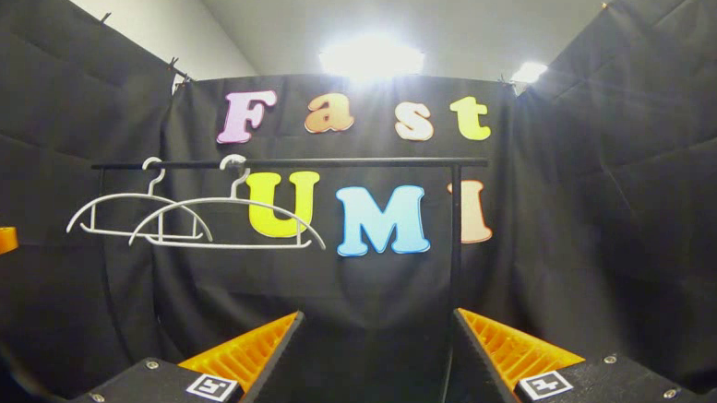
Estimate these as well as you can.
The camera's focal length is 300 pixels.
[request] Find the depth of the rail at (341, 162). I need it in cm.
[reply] 52.4 cm
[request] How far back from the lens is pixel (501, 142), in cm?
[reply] 128.5 cm
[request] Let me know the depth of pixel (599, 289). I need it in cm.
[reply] 58.2 cm
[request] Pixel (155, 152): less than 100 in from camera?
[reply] Yes
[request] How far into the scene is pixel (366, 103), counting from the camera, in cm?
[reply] 137.2 cm
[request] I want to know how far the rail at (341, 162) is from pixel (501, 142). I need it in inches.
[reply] 42.3 in
